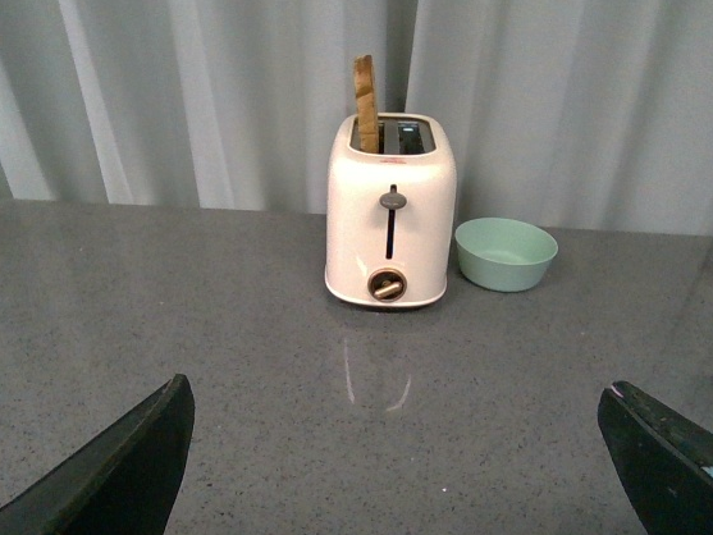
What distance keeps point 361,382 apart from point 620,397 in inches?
14.78

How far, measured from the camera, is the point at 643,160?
72.1cm

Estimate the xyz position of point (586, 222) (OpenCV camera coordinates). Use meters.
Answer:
(0.346, -0.068, 0.774)

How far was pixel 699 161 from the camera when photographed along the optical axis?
708 mm

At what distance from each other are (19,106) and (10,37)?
0.295 feet

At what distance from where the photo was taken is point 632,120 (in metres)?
0.69

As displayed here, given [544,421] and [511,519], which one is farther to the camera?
[544,421]

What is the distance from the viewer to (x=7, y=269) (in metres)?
0.62

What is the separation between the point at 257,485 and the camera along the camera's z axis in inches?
14.16

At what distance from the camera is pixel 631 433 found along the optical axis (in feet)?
0.29

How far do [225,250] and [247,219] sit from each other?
0.10 meters

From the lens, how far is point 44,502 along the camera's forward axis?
6.4 centimetres

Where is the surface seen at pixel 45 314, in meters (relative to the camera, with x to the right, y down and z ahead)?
(-0.337, 0.050, 0.541)

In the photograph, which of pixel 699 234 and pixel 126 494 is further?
pixel 699 234

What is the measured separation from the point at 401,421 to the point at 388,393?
35 millimetres

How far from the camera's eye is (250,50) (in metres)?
0.68

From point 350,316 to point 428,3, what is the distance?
0.38 m

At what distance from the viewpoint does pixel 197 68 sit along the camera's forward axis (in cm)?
66.8

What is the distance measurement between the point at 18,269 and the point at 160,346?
0.897 feet

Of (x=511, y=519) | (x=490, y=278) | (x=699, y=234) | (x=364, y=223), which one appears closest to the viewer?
(x=511, y=519)

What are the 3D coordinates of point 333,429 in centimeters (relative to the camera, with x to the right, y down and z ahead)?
(-1.9, 13.1, 40.8)

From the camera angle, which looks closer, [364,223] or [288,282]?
[364,223]

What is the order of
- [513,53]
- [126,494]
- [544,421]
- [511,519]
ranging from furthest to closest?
1. [513,53]
2. [544,421]
3. [511,519]
4. [126,494]
